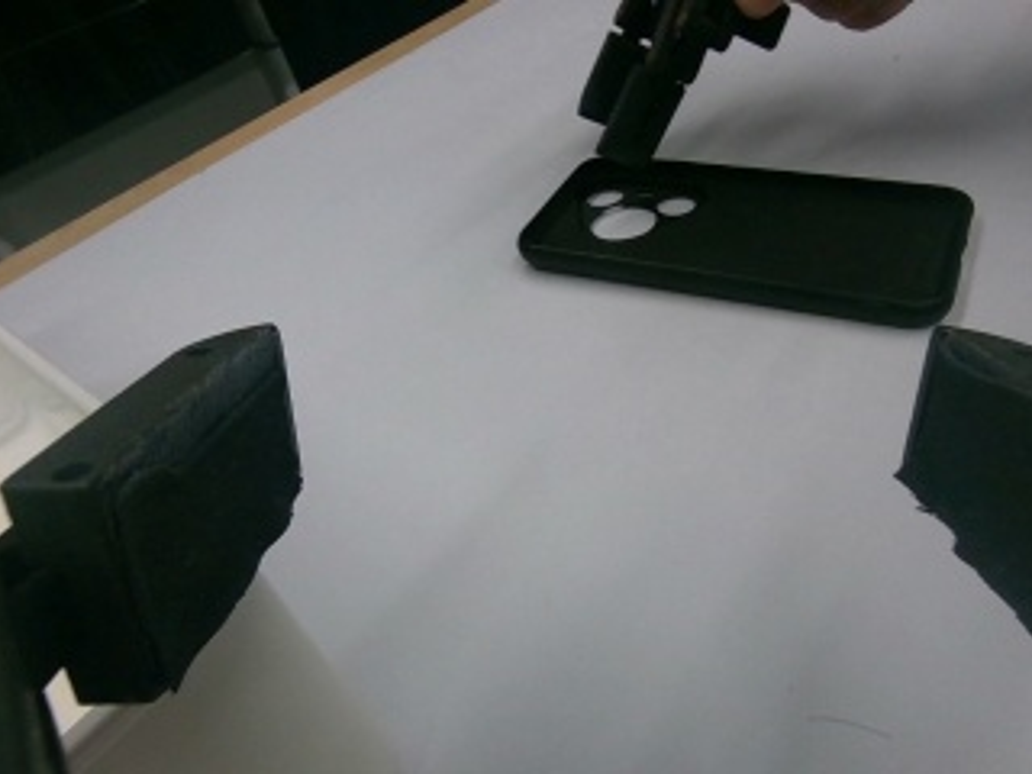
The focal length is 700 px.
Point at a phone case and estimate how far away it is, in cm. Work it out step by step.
Location: (807, 243)
Edges: (543, 209), (959, 261)
Size in the image = √((959 − 543)² + (261 − 209)²) = 419 px
Actual size ≈ 17.1 cm
Distance = focal length × actual size / size in the image = 700 × 17.1 / 419 = 28.6 cm
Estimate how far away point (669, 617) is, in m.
0.176
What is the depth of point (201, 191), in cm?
43.6
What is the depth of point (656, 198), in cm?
32.3
